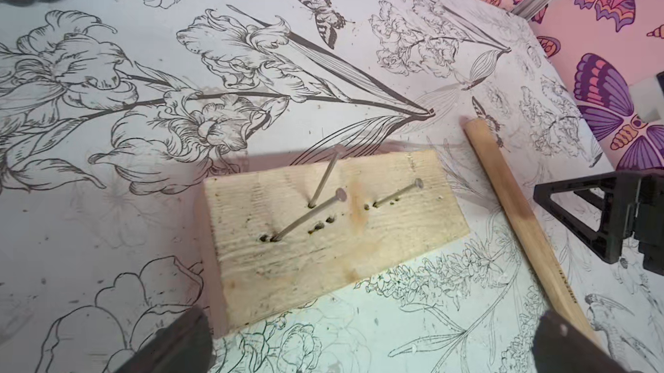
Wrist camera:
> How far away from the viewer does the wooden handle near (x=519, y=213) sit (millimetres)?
381 millimetres
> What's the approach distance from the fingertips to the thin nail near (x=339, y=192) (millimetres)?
131 millimetres
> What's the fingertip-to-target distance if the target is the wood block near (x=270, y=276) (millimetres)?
109 millimetres
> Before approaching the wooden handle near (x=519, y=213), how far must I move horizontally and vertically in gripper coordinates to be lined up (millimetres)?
right: 167 millimetres, down: 154 millimetres
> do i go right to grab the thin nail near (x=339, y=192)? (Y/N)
N
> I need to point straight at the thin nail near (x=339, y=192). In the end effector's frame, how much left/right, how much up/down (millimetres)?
left: 25 millimetres, down: 48 millimetres
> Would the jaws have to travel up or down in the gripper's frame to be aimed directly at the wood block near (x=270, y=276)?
down
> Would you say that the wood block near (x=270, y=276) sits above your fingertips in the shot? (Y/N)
Y
